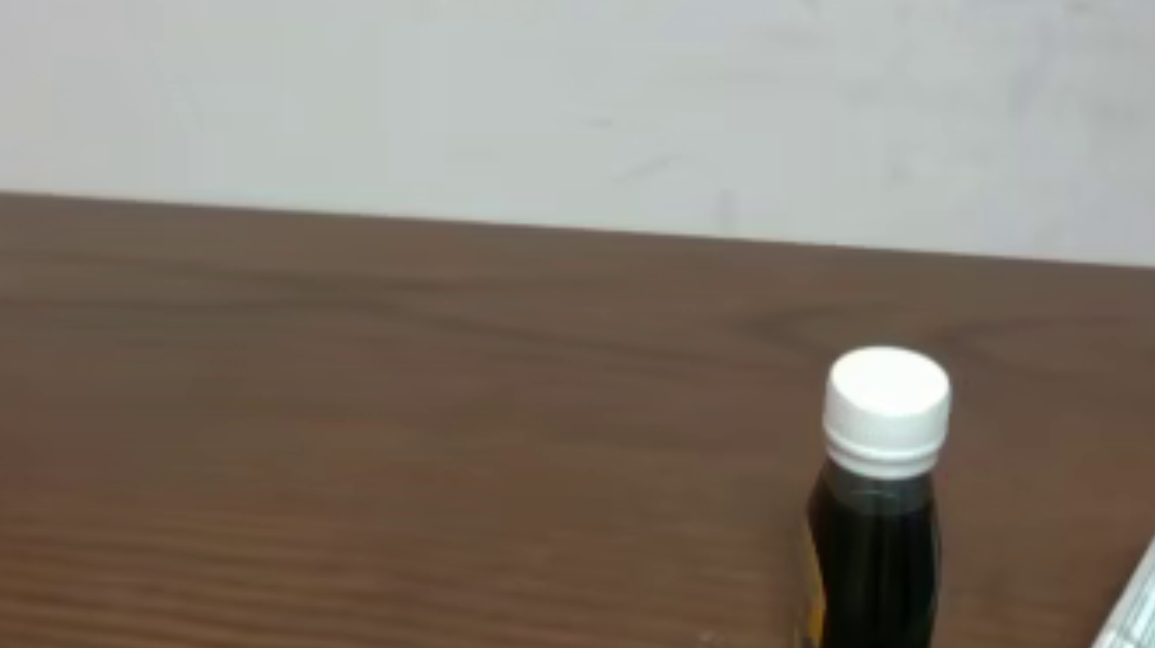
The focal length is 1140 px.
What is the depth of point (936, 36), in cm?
55.0
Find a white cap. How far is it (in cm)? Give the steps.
Pixel: (883, 387)
Endpoints: (878, 478), (894, 349)
Apparent size = √((894 − 878)² + (478 − 349)²) = 130 px
Real size ≈ 3.2 cm
Distance = focal length × real size / apparent size = 1140 × 3.2 / 130 = 28.1 cm
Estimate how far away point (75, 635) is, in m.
0.35
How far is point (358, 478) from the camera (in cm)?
42.4
